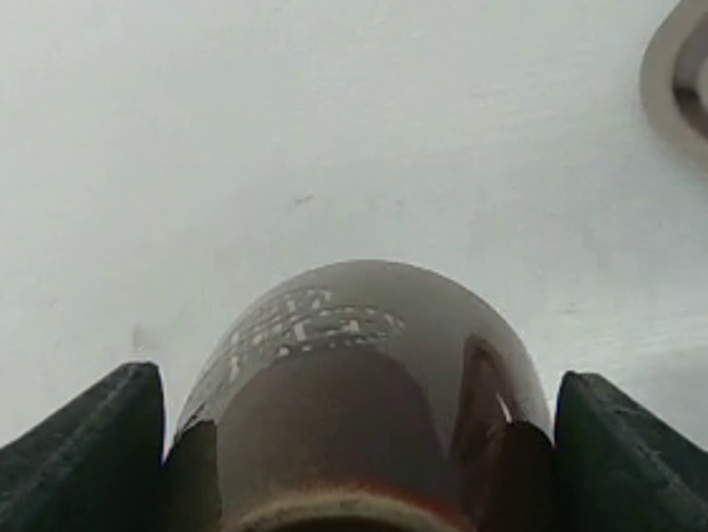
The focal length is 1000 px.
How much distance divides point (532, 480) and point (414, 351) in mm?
22

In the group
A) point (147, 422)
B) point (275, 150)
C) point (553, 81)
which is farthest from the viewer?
point (275, 150)

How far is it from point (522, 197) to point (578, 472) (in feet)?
0.888

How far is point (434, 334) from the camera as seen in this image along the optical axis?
0.134m

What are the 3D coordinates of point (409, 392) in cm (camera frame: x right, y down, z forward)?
(0.7, 1.5, 11.9)

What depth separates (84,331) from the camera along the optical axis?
486 mm

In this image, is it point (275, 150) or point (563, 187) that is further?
point (275, 150)

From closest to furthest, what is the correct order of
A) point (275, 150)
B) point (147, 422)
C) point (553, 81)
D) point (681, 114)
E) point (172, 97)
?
point (147, 422)
point (681, 114)
point (553, 81)
point (275, 150)
point (172, 97)

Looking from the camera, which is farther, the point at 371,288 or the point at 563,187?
the point at 563,187

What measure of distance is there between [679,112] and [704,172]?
0.024m

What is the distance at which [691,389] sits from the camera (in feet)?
1.161

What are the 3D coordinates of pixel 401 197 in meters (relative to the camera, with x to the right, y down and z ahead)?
(0.020, -0.029, 0.418)

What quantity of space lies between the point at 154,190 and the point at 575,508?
373 millimetres

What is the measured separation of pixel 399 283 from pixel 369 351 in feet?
0.075

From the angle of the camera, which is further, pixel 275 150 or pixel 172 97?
pixel 172 97

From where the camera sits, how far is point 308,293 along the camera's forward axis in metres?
0.146

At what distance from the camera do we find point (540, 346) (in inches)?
15.03

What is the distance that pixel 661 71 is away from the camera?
1.219 feet

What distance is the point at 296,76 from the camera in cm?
45.1

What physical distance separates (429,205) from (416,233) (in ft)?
0.041

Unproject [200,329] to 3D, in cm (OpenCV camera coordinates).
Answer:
(-7.0, 2.9, 45.5)

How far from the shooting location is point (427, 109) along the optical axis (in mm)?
419

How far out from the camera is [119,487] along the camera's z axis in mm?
121
